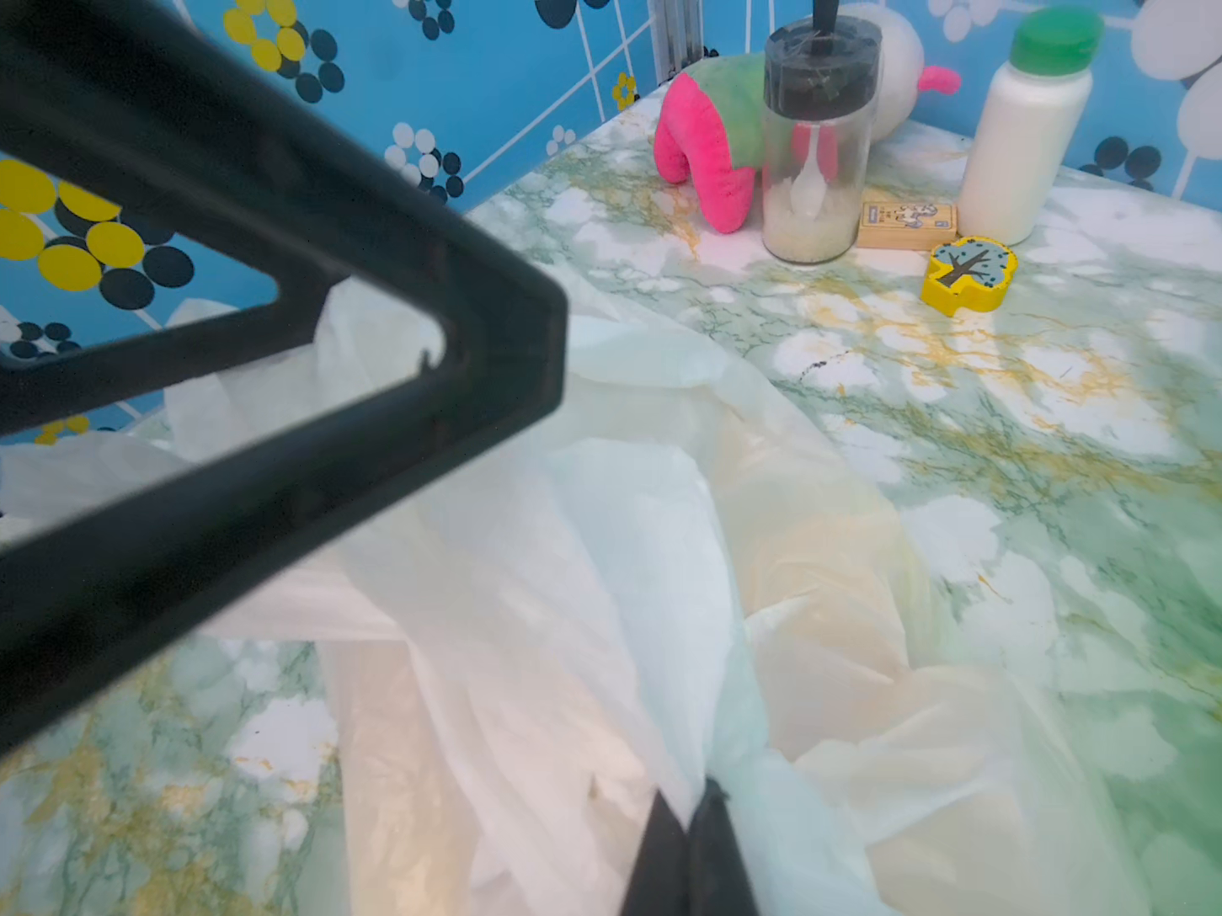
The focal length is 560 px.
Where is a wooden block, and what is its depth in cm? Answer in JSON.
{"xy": [895, 226], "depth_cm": 36.9}
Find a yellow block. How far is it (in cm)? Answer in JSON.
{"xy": [973, 264], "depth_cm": 34.1}
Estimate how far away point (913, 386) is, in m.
0.32
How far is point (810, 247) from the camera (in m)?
0.37
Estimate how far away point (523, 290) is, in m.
0.07
